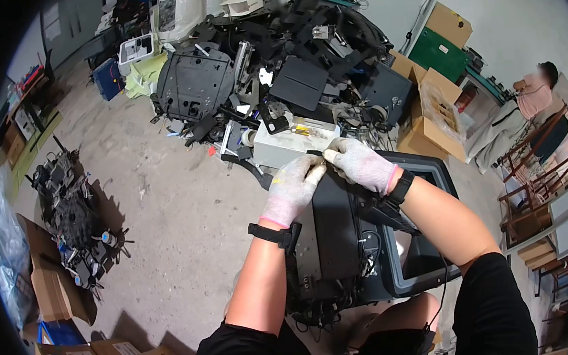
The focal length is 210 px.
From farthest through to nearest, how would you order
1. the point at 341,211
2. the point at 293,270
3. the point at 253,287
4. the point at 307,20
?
the point at 307,20 → the point at 293,270 → the point at 341,211 → the point at 253,287

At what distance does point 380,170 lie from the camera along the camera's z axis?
31.1cm

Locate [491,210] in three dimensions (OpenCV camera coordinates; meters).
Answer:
(1.786, 0.247, 1.148)

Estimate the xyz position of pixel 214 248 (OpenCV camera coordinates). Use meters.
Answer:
(-0.332, 0.327, 0.920)

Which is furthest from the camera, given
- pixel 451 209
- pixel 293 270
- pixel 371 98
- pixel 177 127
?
pixel 371 98

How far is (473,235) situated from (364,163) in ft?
0.749

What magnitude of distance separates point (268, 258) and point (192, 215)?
2.578 ft

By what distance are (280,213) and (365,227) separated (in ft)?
0.660

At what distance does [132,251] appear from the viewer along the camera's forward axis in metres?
0.846

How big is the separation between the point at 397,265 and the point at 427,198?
0.653 feet

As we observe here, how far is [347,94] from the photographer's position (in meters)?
1.411

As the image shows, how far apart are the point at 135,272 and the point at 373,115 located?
1.742m

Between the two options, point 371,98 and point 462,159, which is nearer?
point 462,159

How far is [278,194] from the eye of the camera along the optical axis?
0.375 m

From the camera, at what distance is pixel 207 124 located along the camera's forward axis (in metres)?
1.211

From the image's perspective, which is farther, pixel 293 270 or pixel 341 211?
pixel 293 270

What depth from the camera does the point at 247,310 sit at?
29.5 cm

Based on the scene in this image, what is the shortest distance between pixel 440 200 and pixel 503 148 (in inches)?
79.55

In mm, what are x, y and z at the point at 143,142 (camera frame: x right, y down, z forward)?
(-979, -256, 1217)

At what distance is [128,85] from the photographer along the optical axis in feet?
4.712

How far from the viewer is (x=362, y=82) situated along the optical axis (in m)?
1.421

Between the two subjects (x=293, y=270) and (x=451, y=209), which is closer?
(x=451, y=209)

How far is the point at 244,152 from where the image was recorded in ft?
3.843
